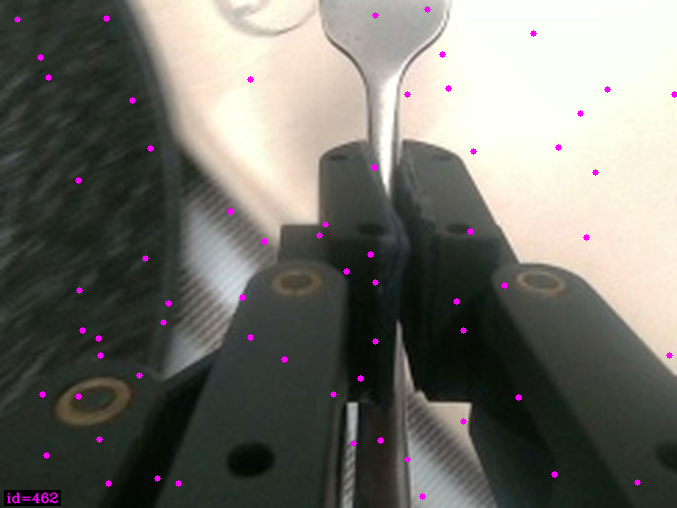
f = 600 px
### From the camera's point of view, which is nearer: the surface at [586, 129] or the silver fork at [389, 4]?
The silver fork at [389, 4]

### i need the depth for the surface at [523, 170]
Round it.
15cm

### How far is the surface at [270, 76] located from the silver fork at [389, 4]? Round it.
5cm

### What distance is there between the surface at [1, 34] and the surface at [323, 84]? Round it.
7cm

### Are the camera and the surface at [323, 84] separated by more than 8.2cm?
Yep

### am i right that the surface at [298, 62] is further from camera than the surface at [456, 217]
Yep

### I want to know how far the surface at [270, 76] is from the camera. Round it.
15cm

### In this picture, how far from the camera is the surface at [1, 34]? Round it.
13cm

